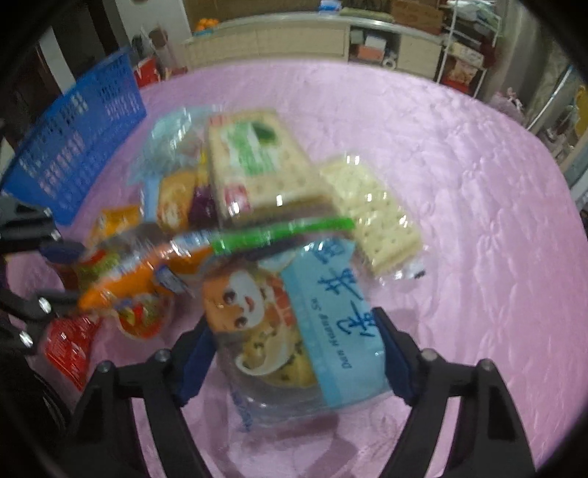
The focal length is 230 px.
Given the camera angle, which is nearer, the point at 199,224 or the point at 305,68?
the point at 199,224

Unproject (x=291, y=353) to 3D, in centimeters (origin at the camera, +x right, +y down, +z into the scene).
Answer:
(-0.1, 3.6, 7.2)

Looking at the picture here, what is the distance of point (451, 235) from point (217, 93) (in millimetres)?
308

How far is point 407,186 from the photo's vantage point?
0.14 meters

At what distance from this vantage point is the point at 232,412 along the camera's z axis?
0.307ft

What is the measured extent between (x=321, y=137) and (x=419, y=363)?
0.572ft

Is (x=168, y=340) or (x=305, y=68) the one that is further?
(x=305, y=68)

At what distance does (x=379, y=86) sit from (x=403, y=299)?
0.868 ft

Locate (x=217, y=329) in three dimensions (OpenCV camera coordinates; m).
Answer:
(-0.029, 0.030, 0.078)

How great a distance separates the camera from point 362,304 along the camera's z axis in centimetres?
7.9

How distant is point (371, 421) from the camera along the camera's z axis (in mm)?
86

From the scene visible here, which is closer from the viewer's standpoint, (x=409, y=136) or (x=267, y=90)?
(x=409, y=136)

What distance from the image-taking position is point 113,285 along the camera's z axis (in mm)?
82

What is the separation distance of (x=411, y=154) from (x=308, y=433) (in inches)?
8.26

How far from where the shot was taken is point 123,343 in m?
0.11

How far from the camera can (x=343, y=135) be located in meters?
0.17

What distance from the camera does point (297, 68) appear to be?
0.820 feet
